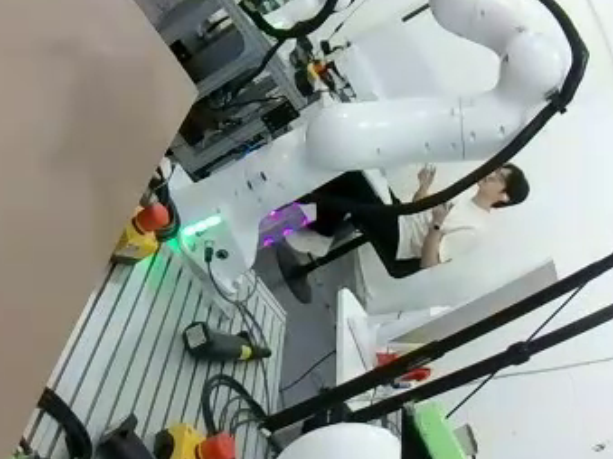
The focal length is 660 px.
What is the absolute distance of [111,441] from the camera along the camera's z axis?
2.336 ft

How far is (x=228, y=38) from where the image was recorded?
9.684ft

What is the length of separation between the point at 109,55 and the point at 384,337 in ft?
2.797

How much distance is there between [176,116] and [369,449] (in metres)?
0.768

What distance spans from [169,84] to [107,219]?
1.456 ft

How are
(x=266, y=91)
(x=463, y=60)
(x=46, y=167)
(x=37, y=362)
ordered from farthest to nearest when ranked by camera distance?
(x=463, y=60) > (x=266, y=91) > (x=46, y=167) > (x=37, y=362)

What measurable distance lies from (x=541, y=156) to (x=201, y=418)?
3835 mm

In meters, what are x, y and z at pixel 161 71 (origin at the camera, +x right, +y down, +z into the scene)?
(-0.248, -0.281, 1.115)

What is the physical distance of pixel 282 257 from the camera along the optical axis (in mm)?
3770

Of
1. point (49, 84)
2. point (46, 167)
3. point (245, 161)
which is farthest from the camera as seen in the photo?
point (245, 161)

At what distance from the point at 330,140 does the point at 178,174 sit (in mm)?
345

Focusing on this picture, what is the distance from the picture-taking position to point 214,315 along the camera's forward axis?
3.721 ft

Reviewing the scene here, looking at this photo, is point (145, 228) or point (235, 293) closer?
point (145, 228)

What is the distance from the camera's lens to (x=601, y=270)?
0.732m

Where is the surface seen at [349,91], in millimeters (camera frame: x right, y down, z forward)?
(215, -653, 3071)

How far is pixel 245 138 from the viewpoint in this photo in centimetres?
309.8

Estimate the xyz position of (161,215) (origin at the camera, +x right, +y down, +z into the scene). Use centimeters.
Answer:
(-20.8, -2.1, 93.3)

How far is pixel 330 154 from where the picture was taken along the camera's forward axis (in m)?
1.044

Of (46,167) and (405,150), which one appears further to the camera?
(405,150)

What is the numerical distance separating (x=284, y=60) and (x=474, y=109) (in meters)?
1.939

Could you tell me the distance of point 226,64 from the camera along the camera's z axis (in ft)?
9.194

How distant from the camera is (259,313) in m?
1.291

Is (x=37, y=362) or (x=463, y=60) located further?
(x=463, y=60)
